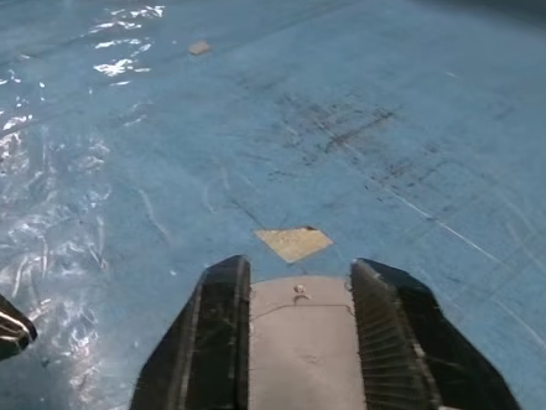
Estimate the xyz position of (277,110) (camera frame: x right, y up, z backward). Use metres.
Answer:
(0.003, 0.058, -0.311)

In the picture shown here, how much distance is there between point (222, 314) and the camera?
7.5 centimetres

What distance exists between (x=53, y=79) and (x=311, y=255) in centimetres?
27.7

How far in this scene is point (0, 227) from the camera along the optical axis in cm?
25.1

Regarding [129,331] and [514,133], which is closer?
[129,331]

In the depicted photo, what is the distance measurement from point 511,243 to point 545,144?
0.078 metres

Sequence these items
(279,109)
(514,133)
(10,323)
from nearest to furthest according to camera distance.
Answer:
1. (10,323)
2. (514,133)
3. (279,109)

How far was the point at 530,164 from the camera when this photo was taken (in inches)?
9.78

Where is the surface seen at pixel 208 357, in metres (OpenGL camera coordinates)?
(-0.009, -0.021, -0.067)

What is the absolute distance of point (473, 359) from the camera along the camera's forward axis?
69mm

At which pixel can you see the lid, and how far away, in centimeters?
(302,359), 13.1 centimeters

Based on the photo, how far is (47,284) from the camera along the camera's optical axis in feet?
0.715

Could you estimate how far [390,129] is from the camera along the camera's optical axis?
11.15 inches

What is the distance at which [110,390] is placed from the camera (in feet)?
0.575

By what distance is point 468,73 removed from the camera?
12.68 inches

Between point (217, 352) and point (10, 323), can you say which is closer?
point (217, 352)

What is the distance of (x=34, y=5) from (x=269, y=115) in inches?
15.15

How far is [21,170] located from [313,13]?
0.886 ft
